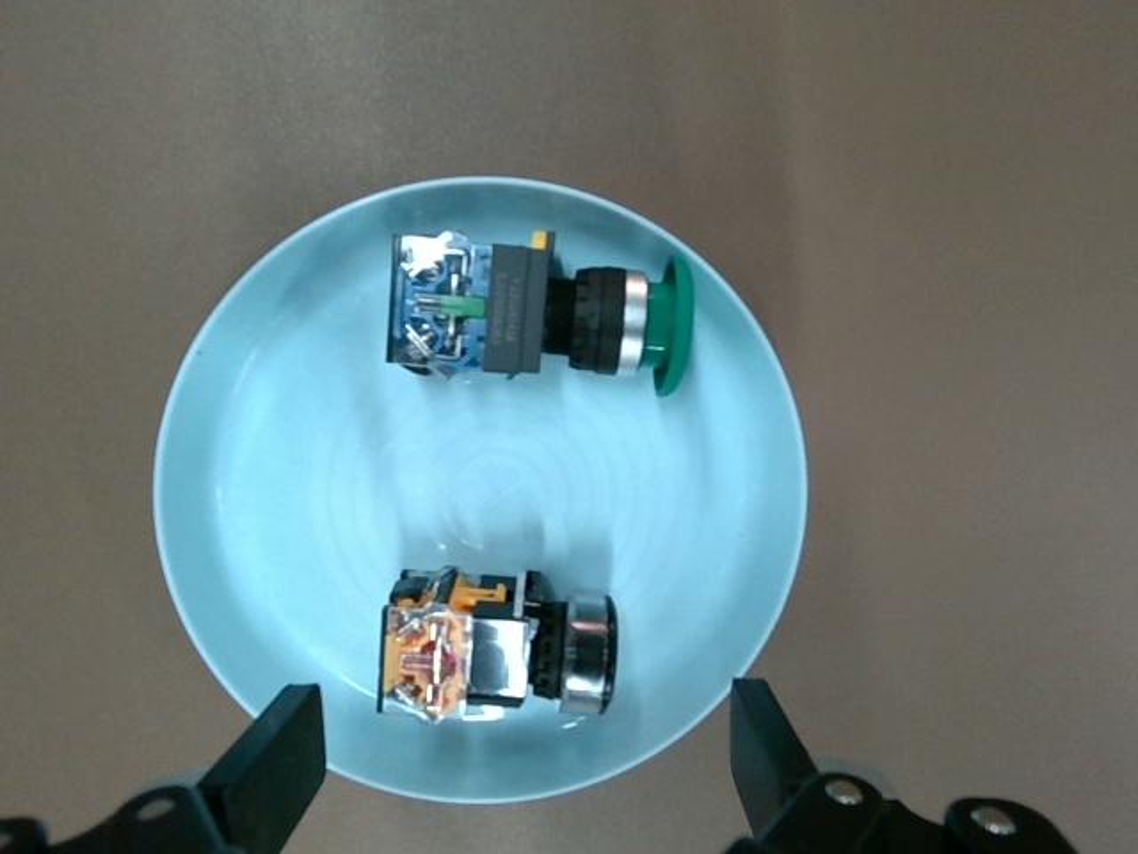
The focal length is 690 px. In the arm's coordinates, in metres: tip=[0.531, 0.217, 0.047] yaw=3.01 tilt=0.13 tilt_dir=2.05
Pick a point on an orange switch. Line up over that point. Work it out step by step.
Orange switch: at (495, 644)
Going straight down, the gripper lands at: (529, 637)
Offset right in the image ≈ -0.009 m
Offset up in the image ≈ -0.002 m
Image right, in the arm's axes = (cos(yaw), sin(yaw)) = (cos(3.01), sin(3.01)) = (-0.991, 0.131)
Image up, in the arm's axes = (-sin(yaw), cos(yaw)) = (-0.131, -0.991)
Move = offset right · image right + offset up · image up = -0.009 · (-0.991, 0.131) + (-0.002) · (-0.131, -0.991) = (0.009, 0.001) m
Target = tip + move = (0.531, 0.217) + (0.009, 0.001) = (0.540, 0.218) m
Length of the move = √(0.009² + 0.001²) = 0.009 m
Already lined up (within 0.02 m)? 0.009 < 0.02, so yes
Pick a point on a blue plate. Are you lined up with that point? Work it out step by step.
Blue plate: at (249, 588)
Going straight down, the gripper lands at: (529, 637)
Offset right in the image ≈ -0.084 m
Offset up in the image ≈ 0.008 m
Image right, in the arm's axes = (cos(yaw), sin(yaw)) = (cos(3.01), sin(3.01)) = (-0.991, 0.131)
Image up, in the arm's axes = (-sin(yaw), cos(yaw)) = (-0.131, -0.991)
Move = offset right · image right + offset up · image up = -0.084 · (-0.991, 0.131) + 0.008 · (-0.131, -0.991) = (0.082, -0.019) m
Target = tip + move = (0.531, 0.217) + (0.082, -0.019) = (0.613, 0.198) m
Length of the move = √(0.082² + (-0.019)²) = 0.084 m
Lined up (within 0.02 m)? 0.084 ≥ 0.02, so no
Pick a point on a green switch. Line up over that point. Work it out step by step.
Green switch: at (534, 314)
Going straight down, the gripper lands at: (529, 637)
Offset right in the image ≈ 0.004 m
Offset up in the image ≈ 0.088 m
Image right, in the arm's axes = (cos(yaw), sin(yaw)) = (cos(3.01), sin(3.01)) = (-0.991, 0.131)
Image up, in the arm's axes = (-sin(yaw), cos(yaw)) = (-0.131, -0.991)
Move = offset right · image right + offset up · image up = 0.004 · (-0.991, 0.131) + 0.088 · (-0.131, -0.991) = (-0.015, -0.087) m
Target = tip + move = (0.531, 0.217) + (-0.015, -0.087) = (0.516, 0.130) m
Length of the move = √((-0.015)² + (-0.087)²) = 0.088 m
Already lined up (within 0.02 m)? 0.088 ≥ 0.02, so no
